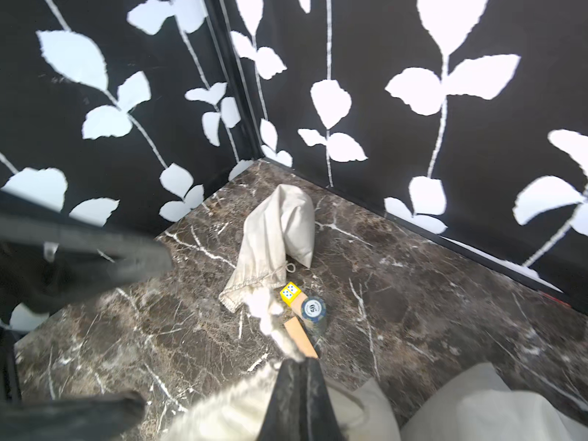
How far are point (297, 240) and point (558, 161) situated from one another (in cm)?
39.7

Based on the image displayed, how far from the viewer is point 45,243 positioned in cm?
9.9

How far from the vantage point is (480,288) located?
1.402 ft

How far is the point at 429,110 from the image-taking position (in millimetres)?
403

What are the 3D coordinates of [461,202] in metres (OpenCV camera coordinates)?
(0.314, -0.031, 0.459)

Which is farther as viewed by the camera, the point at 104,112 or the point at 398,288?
the point at 104,112

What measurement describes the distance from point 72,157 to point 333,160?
56.6 cm

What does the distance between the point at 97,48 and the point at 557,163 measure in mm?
778

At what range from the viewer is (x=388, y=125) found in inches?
18.40

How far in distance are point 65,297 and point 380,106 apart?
1.609 ft

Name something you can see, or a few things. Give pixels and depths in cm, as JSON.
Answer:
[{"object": "blue poker chip", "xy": [313, 309], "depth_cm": 38.3}, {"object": "yellow die", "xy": [289, 293], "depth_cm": 44.9}]

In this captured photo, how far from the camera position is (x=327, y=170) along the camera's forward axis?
666 mm

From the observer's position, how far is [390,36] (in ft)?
1.250

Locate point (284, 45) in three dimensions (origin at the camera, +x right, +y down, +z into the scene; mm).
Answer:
(-18, -338, 521)

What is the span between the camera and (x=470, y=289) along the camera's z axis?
0.429m

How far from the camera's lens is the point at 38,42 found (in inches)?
16.75

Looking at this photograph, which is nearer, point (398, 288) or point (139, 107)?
point (398, 288)

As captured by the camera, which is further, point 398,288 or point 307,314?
point 398,288
